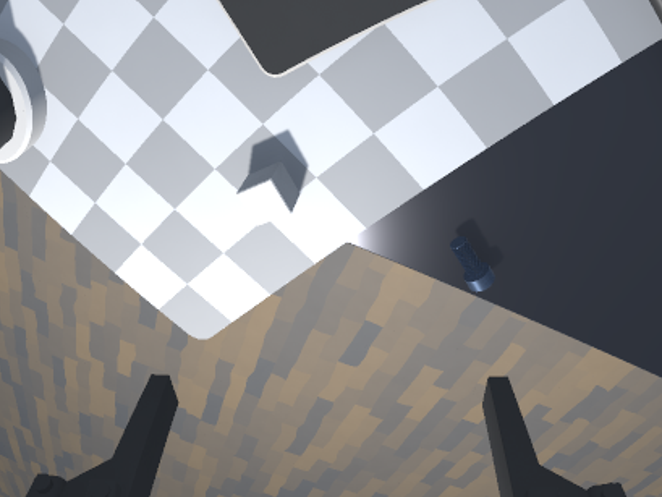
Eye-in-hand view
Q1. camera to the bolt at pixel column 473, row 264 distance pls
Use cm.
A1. 33.1 cm

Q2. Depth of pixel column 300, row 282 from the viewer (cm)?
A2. 142.3 cm

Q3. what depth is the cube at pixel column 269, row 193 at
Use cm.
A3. 31.3 cm

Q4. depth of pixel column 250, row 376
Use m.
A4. 1.681 m

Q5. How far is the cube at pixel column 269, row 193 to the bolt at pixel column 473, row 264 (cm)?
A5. 13.3 cm

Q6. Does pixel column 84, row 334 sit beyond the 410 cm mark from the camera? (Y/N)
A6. N

